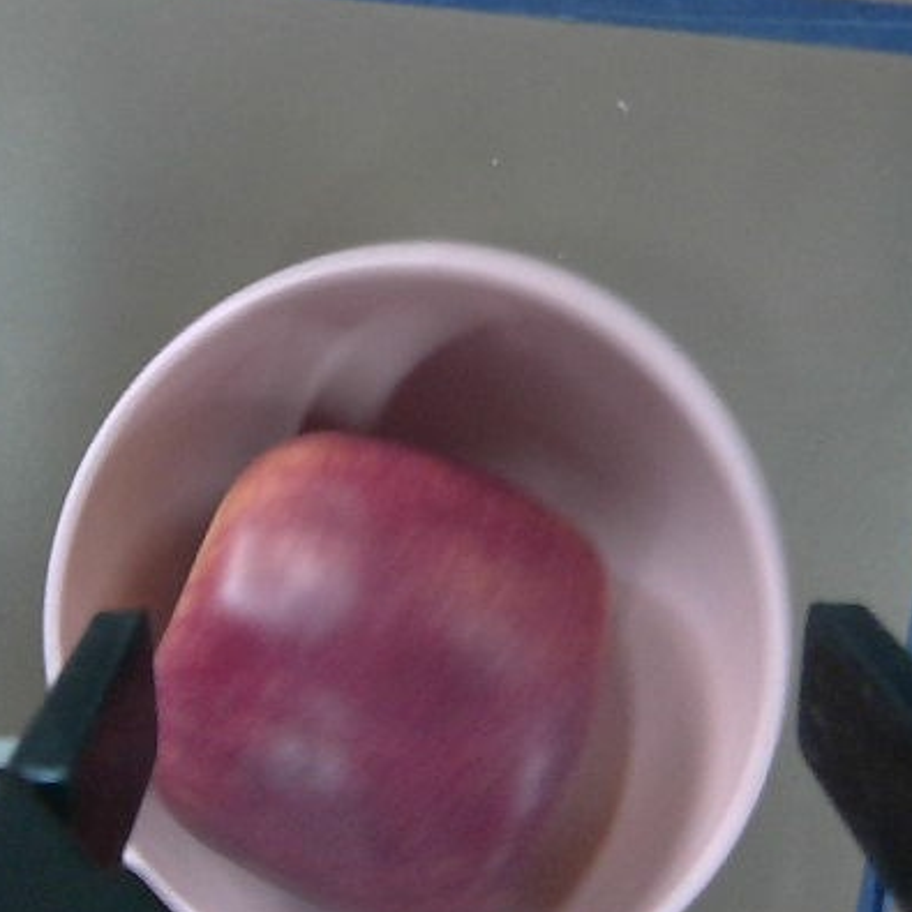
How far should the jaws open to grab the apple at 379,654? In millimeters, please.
70
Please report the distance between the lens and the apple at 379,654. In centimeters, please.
16.8
